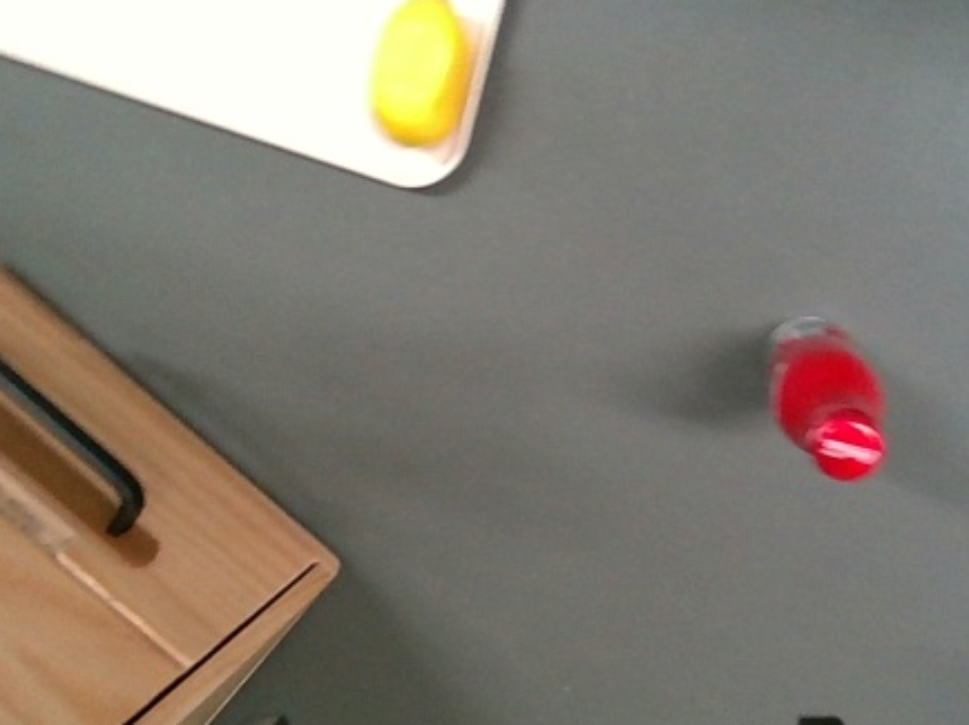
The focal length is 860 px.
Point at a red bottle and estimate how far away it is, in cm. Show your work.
Position in the image: (829, 398)
Endpoints: (771, 399), (885, 399)
Size in pixels = 885 − 771 = 114 px
Physical size ≈ 5.4 cm
Depth = focal length × physical size ÷ size in pixels = 860 × 5.4 ÷ 114 = 40.7 cm
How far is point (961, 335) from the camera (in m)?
0.510
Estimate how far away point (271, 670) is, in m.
0.655
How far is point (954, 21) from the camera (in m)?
0.462
